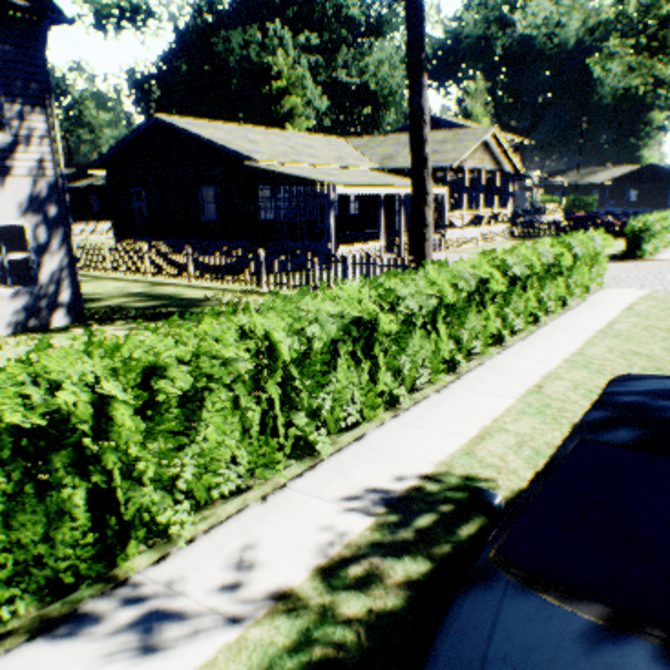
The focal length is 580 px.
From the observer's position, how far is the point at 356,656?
3.63 meters

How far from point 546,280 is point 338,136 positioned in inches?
2228

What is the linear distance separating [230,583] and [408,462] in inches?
106

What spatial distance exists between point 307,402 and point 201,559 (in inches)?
88.6

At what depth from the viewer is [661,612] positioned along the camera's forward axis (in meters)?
2.54

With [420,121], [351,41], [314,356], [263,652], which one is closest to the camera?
[263,652]

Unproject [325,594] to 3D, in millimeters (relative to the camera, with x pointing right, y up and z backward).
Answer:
(-68, -1969, -4245)

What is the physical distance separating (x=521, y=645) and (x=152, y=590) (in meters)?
2.97

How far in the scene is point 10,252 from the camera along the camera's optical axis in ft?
45.6

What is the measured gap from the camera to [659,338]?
12.0 m

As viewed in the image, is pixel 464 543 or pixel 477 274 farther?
pixel 477 274

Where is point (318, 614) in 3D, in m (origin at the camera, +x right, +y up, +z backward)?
(-0.12, -2.02, -4.03)

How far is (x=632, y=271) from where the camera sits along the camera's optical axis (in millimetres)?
23671

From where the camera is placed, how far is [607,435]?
11.4 feet

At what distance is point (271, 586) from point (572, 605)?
2.45m

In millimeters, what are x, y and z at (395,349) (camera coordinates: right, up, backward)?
(829, -234, -8024)

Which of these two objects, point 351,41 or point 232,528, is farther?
point 351,41

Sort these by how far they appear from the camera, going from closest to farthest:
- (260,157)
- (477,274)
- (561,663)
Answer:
(561,663), (477,274), (260,157)

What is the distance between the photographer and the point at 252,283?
20.5 m

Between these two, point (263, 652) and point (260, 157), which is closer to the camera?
point (263, 652)

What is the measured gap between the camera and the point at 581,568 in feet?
9.21

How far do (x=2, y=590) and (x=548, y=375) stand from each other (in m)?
8.31

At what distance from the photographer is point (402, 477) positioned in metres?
6.13
